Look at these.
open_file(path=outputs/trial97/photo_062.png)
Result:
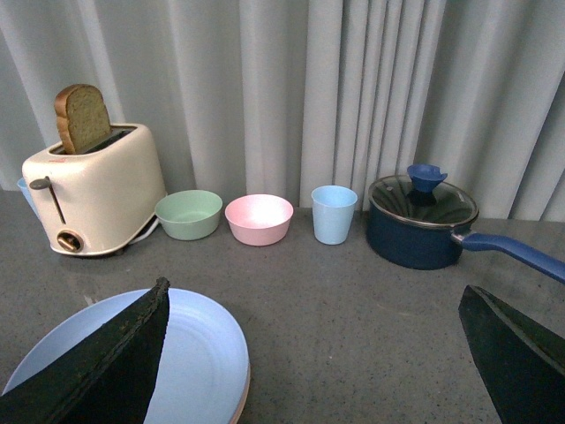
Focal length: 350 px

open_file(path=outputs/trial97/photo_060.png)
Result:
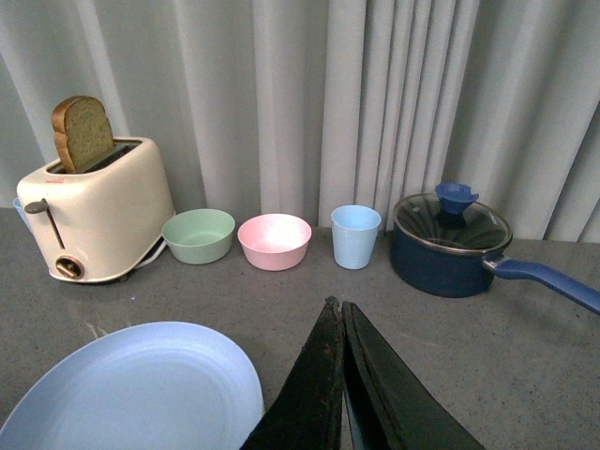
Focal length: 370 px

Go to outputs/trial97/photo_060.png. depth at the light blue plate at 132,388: 38.4 centimeters.
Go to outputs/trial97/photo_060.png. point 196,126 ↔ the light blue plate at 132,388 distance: 40.7 centimeters.
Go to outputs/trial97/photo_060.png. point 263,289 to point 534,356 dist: 35.3 centimeters.
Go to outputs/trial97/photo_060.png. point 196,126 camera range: 61.4 centimeters.
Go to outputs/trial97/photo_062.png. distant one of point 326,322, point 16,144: Point 16,144.
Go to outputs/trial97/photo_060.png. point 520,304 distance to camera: 51.9 centimeters.
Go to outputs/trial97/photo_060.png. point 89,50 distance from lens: 57.9 centimeters.
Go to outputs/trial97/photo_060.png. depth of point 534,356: 44.3 centimeters.
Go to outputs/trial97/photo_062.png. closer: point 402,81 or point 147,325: Point 147,325.
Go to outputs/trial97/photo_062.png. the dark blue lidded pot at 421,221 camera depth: 50.0 centimeters.
